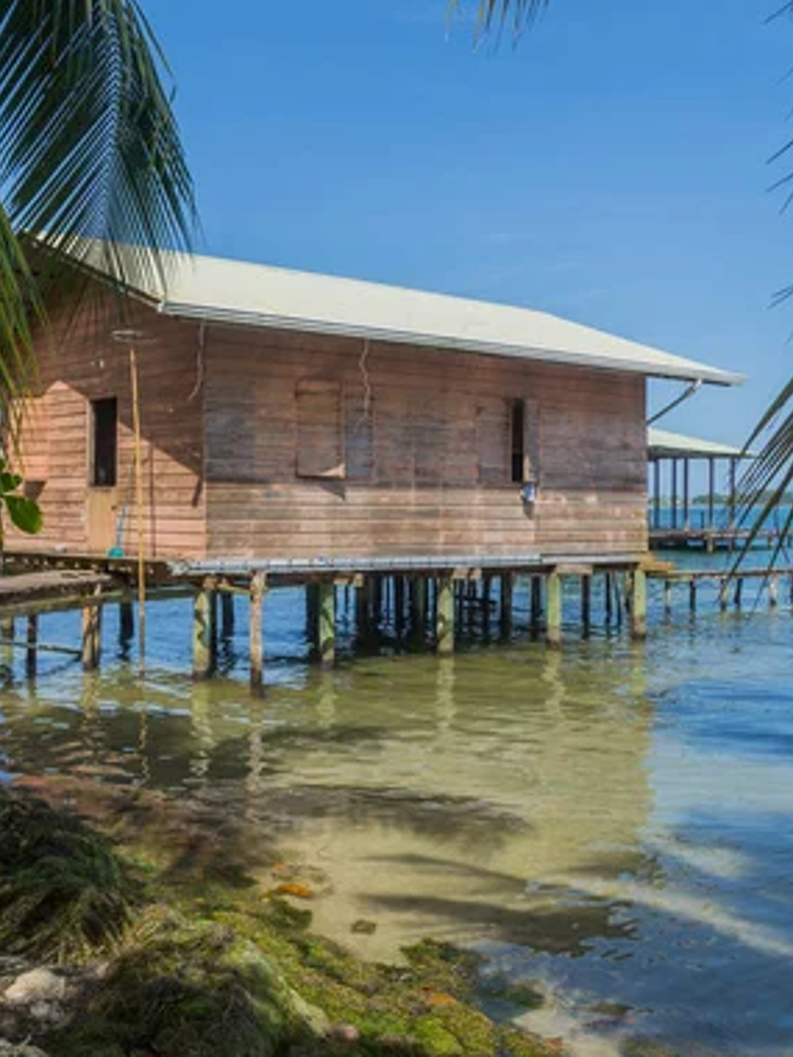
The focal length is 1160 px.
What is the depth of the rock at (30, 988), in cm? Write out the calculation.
Endpoints: (3, 992), (65, 983)
True span ≈ 23.0 cm
Span in pixels = √((65 - 3)² + (992 - 983)²) = 63 px
Depth = focal length × true span / span in pixels = 1160 × 23.0 / 63 = 423.5 cm
